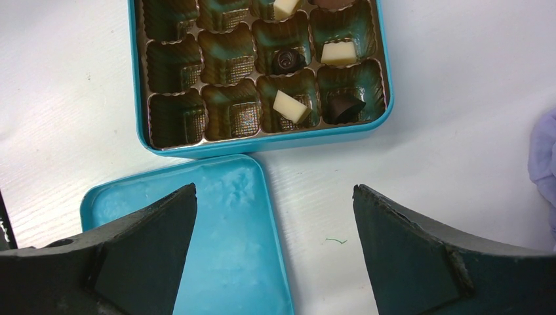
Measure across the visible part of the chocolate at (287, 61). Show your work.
Actual size ≈ 2.6 cm
Edges: (273, 61), (305, 61)
Apparent size = 305 − 273 = 32 px
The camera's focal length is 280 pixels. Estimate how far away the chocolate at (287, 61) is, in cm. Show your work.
Depth = focal length × actual size / apparent size = 280 × 2.6 / 32 = 22.8 cm
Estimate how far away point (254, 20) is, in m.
0.210
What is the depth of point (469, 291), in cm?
6.1
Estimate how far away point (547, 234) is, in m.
0.209
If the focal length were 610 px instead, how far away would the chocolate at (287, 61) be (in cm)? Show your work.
Depth = focal length × actual size / apparent size = 610 × 2.6 / 32 = 49.6 cm
